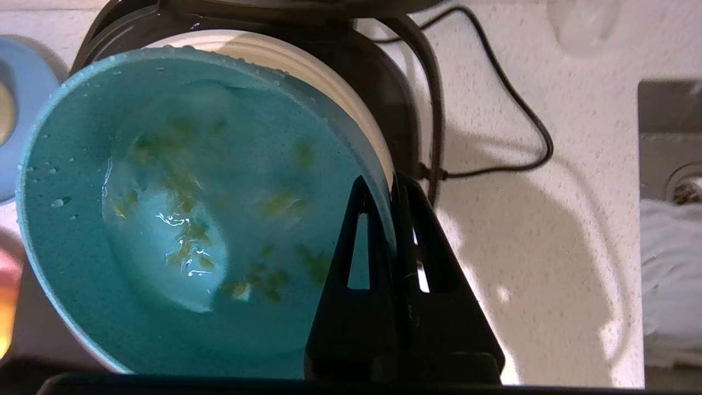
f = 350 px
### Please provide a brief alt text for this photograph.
Gripper holding a wet teal container

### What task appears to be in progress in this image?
Pouring out or moving a container's contents

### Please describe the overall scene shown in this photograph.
A black gripper grasps the rim of a teal container holding clear liquid and small yellowish-green pieces. Beneath it is a dark object with a pale round rim, resting on a light speckled countertop. A black cord curves across the counter, and part of a metal sink is visible on the right.

### Guess how far the bowl seen at <71, 230> is from the lens. Use cm. No need to be exact.
13cm, roughly.

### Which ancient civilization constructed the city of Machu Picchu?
The Inca civilization constructed Machu Picchu in the fifteenth century.

